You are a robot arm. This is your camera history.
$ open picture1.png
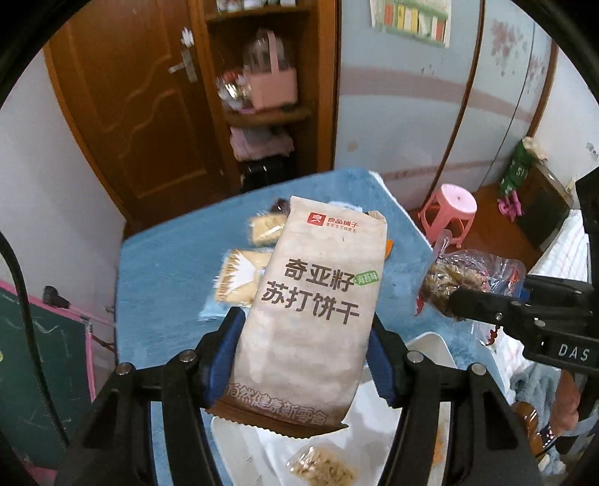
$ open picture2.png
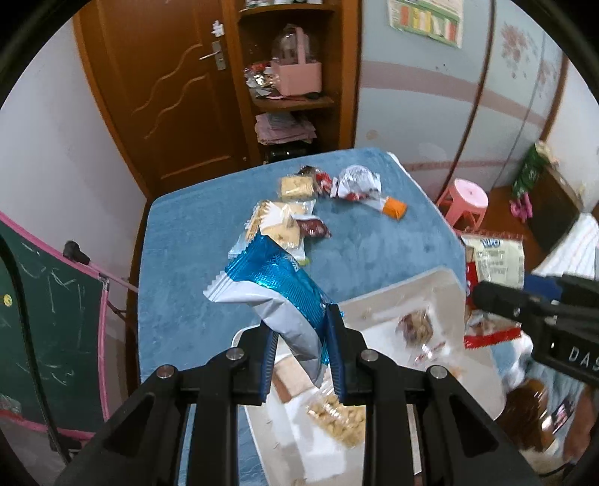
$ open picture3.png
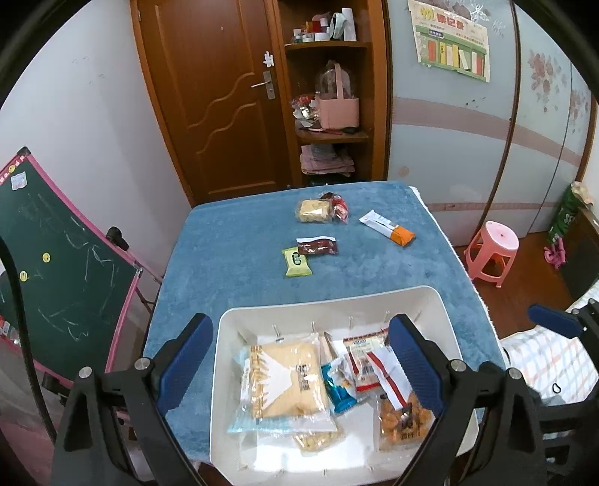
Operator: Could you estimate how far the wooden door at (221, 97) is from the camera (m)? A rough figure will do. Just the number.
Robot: 1.15
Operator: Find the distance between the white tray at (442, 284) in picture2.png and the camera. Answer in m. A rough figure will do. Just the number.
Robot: 0.30
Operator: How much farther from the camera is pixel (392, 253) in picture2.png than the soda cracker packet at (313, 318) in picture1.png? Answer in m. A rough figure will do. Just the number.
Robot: 0.30
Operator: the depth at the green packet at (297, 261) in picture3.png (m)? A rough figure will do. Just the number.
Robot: 0.45
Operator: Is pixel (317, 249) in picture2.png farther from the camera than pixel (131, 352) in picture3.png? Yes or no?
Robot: No
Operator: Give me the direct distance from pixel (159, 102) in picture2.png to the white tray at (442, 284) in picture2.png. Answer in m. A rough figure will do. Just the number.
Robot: 1.55
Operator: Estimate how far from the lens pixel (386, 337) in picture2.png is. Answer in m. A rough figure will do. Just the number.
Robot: 0.32
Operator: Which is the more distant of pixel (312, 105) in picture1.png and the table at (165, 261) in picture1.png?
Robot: pixel (312, 105) in picture1.png
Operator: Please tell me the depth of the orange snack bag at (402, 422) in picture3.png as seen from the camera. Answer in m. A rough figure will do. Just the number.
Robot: 0.21
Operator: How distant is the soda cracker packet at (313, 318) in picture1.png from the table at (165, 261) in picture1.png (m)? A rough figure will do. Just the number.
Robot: 0.44
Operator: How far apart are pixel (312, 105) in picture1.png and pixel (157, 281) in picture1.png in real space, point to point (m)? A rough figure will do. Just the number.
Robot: 0.72
